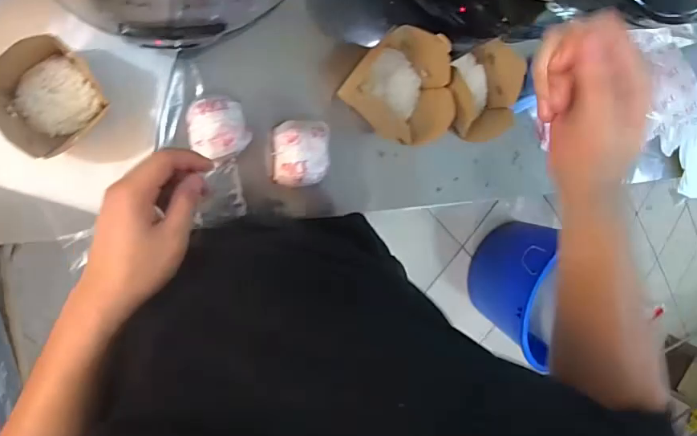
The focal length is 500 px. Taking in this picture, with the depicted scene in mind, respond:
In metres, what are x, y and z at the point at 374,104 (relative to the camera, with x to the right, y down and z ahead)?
(0.036, -0.149, 0.642)

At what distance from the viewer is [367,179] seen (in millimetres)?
718

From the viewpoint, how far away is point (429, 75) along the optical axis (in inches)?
25.28

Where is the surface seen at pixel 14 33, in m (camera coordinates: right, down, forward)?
(-0.416, -0.233, 0.485)

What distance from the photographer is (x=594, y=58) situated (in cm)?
23.2

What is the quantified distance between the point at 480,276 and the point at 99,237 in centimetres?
173.8

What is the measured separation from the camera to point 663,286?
245.1cm

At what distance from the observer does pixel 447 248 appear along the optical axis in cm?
174.5

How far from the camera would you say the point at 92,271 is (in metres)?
0.353

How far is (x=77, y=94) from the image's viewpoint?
0.499 metres

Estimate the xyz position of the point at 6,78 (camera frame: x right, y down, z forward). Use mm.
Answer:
(-368, -151, 426)

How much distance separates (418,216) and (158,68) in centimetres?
114.6

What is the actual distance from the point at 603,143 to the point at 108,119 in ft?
1.761

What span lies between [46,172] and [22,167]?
0.036 m

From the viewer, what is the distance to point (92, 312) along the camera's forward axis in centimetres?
33.9

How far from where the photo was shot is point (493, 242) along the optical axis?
1.859 meters
